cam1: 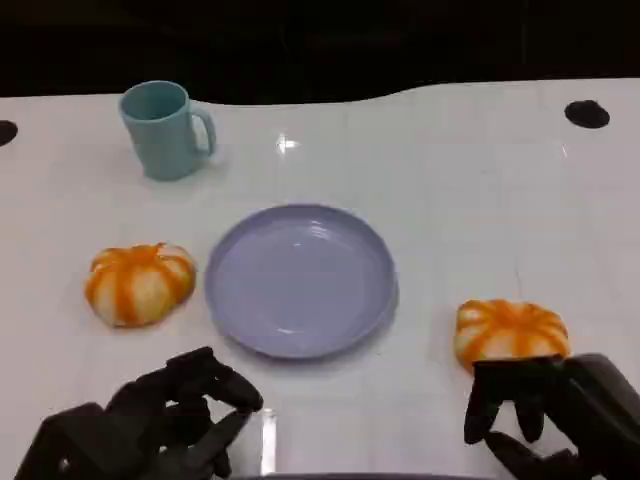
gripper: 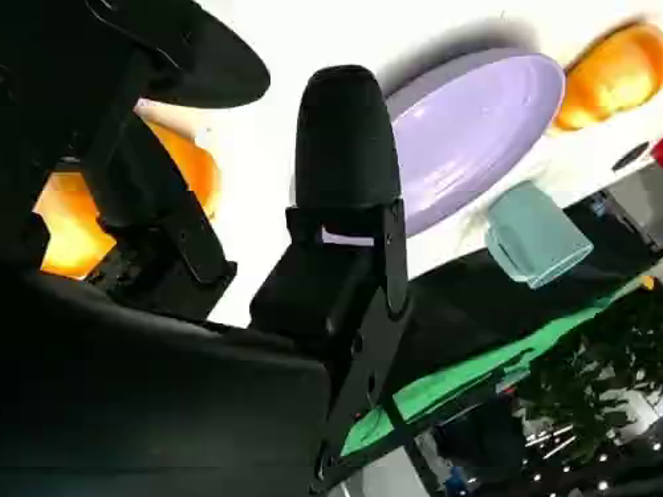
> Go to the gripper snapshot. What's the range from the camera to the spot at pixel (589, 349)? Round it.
The spot at pixel (589, 349) has a depth from the camera of 158 inches.
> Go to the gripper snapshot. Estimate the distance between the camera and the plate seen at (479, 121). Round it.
By my estimate, the plate seen at (479, 121) is 15 inches from the camera.
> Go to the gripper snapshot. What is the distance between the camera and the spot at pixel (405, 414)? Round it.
The photo places the spot at pixel (405, 414) at a depth of 41 inches.
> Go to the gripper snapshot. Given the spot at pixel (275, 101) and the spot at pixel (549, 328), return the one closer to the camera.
Measured from the camera, the closer of the spot at pixel (275, 101) and the spot at pixel (549, 328) is the spot at pixel (275, 101).
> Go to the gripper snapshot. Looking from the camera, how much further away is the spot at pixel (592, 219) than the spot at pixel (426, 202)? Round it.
The camera's distance to the spot at pixel (592, 219) is greater than its distance to the spot at pixel (426, 202) by 29 inches.
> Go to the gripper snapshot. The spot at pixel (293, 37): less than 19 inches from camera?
Yep.
